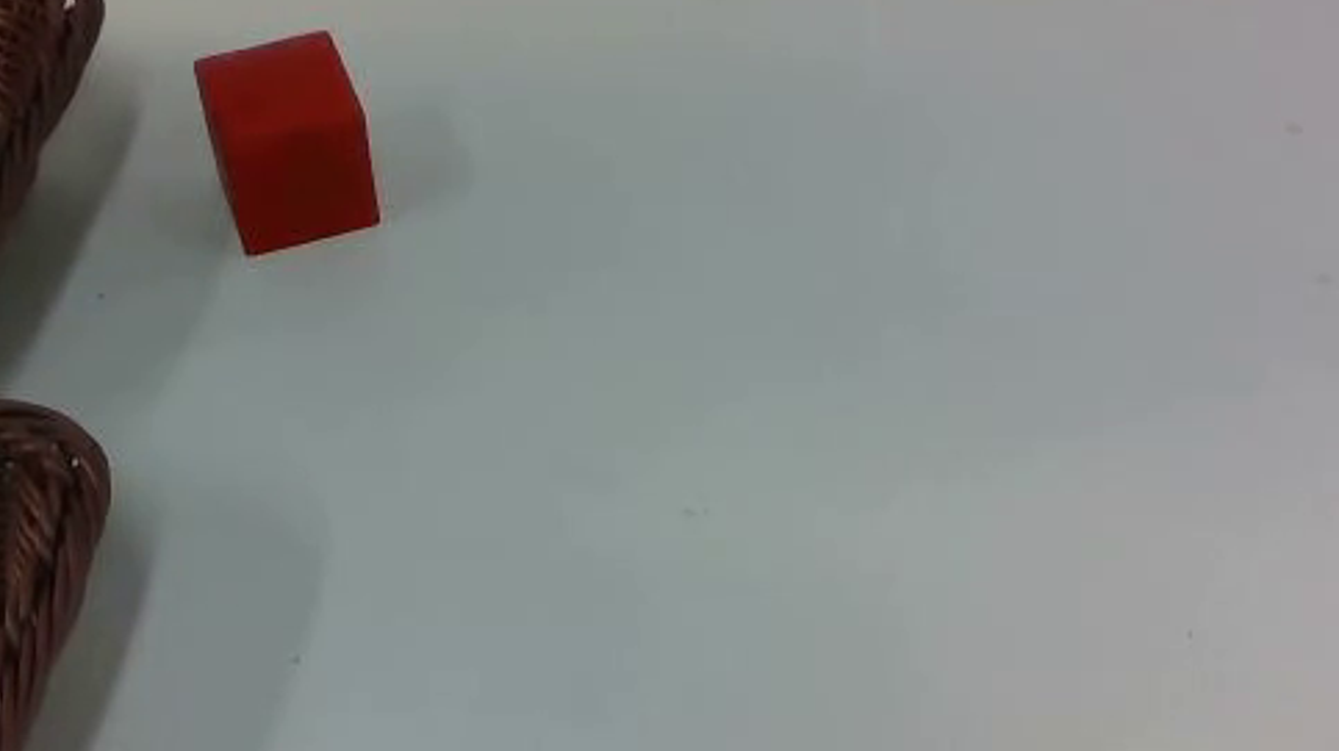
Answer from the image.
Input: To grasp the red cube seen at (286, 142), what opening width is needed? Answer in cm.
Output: 5.1 cm
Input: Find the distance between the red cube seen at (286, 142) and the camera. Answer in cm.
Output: 55.2 cm
